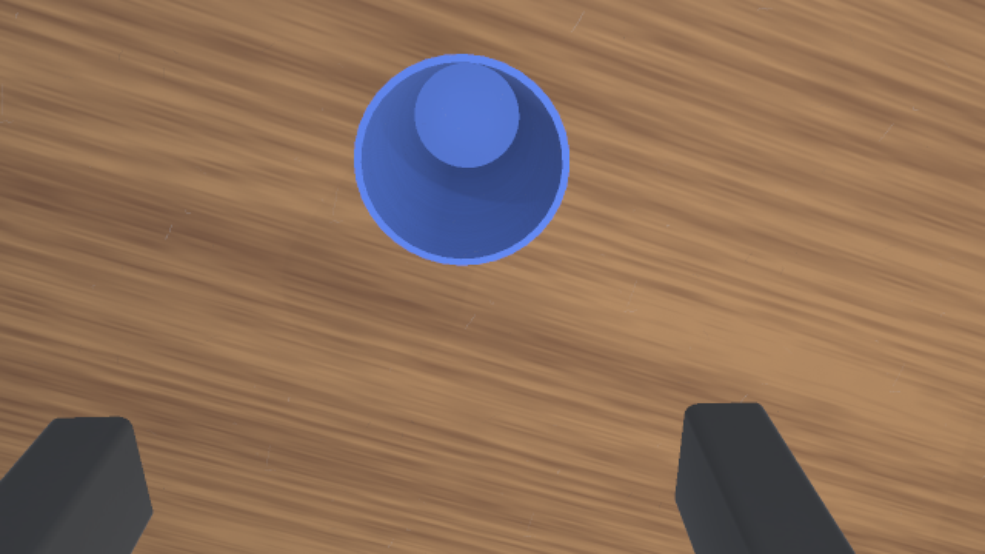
L/R offset to the cup near (462,159) from the tips?
6 mm to the right
Horizontal alignment with the spot at (560,297) requires moving which way, left or right?
Options: left | right
right
right shift needed to reach the spot at (51,287)?
Options: Yes | No
No
Suppose you drive the end effector forward by 200 mm. Would you still come up short of the cup near (462,159)?
Options: No | Yes
Yes
The spot at (494,116): left or right of the hand?
Options: left | right
right
How deep is the spot at (51,287) relative to the fingertips, in the gripper's pointing direction?
Options: 610 mm | 303 mm
303 mm
